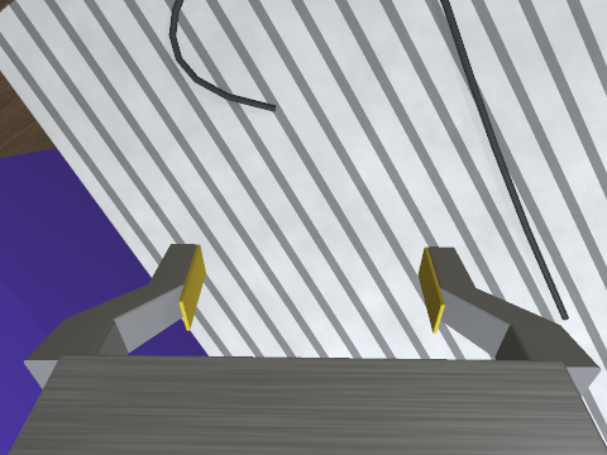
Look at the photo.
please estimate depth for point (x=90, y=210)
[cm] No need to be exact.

I'd estimate 76 centimeters.

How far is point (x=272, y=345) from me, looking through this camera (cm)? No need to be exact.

Looks like 37 centimeters.

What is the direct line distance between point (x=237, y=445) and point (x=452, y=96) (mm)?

I get 276 millimeters.

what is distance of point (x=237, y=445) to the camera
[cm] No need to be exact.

That's 8 centimeters.

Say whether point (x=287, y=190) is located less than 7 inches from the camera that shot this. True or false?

false

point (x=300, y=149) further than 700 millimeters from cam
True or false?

false

